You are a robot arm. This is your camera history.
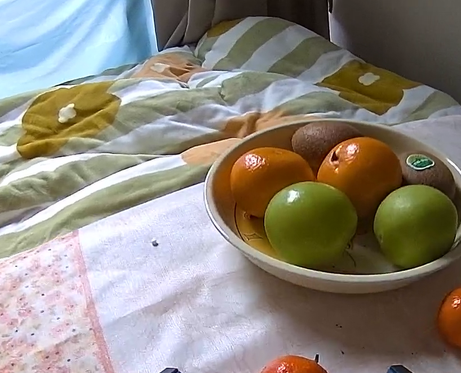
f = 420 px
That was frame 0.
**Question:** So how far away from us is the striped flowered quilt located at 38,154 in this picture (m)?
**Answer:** 0.846

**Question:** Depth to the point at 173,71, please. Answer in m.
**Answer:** 1.126

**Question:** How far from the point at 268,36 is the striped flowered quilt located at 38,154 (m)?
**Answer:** 0.675

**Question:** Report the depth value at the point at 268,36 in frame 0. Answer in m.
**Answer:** 1.127

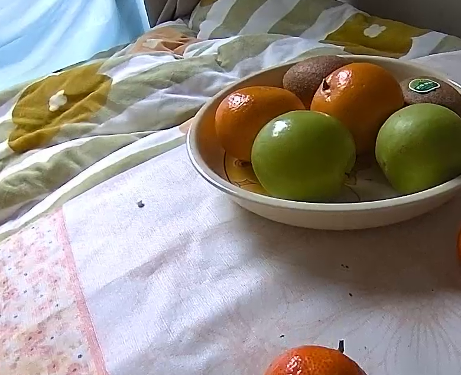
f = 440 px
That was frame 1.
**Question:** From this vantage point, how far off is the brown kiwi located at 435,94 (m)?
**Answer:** 0.260

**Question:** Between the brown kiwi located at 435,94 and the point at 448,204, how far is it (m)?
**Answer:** 0.075

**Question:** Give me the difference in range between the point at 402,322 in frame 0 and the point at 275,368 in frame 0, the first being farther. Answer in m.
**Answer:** 0.049

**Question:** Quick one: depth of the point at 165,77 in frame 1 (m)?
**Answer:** 0.835

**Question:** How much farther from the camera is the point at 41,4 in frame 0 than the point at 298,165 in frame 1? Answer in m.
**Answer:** 1.029

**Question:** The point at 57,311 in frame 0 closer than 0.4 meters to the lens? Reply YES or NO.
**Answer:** YES

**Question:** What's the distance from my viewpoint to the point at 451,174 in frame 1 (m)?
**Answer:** 0.212

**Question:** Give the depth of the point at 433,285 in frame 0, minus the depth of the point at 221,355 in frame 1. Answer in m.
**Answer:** 0.054

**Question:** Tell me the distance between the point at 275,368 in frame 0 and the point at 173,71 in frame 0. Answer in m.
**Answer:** 1.046

